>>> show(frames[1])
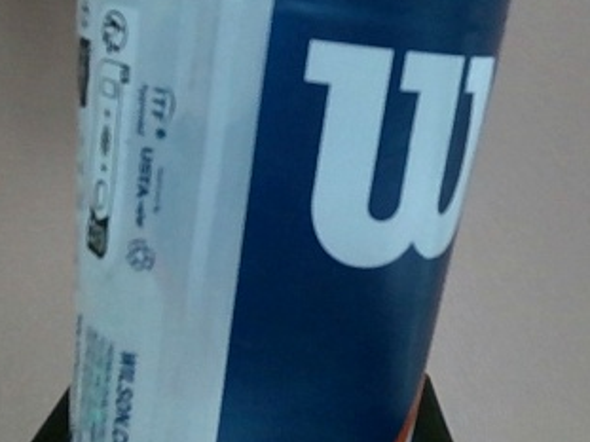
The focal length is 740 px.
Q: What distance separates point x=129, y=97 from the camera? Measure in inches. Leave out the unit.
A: 4.0
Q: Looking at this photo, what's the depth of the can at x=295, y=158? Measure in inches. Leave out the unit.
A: 4.0
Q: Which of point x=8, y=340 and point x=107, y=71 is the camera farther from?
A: point x=8, y=340
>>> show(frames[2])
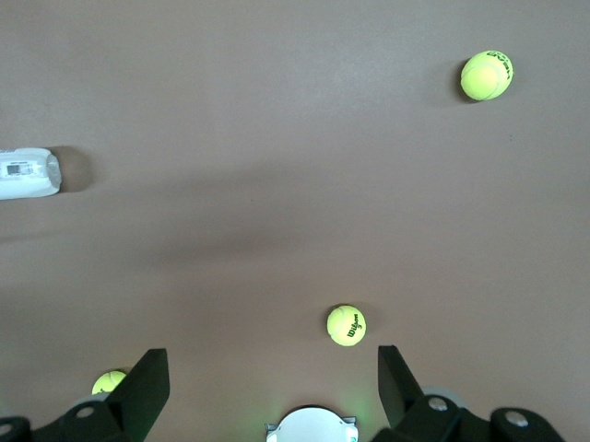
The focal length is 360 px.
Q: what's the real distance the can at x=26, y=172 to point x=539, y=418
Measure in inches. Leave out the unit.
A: 25.4
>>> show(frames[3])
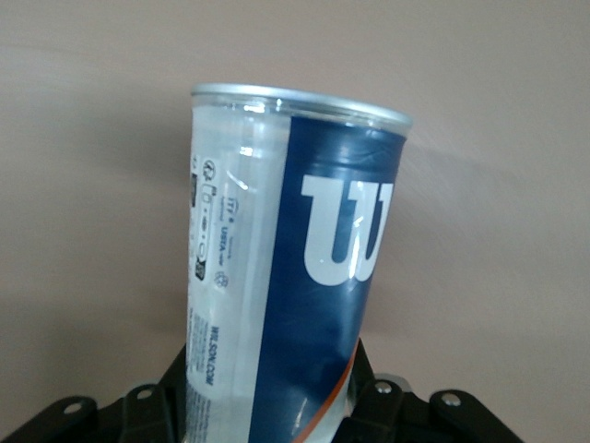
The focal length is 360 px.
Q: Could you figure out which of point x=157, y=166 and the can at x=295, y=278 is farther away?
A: point x=157, y=166
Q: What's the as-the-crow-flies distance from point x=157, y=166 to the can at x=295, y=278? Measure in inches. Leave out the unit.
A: 4.9
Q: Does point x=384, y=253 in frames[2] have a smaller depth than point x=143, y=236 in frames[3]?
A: Nope.
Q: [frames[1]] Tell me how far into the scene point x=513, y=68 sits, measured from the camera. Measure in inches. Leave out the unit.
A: 9.1
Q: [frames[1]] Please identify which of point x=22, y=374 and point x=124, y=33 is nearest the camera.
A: point x=124, y=33
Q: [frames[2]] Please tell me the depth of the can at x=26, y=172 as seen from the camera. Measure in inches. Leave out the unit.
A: 20.6
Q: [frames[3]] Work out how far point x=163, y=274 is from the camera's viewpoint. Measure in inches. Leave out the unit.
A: 8.0
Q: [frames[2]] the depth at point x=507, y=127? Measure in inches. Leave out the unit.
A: 22.1
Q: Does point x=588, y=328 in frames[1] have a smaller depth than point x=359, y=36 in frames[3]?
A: Nope.
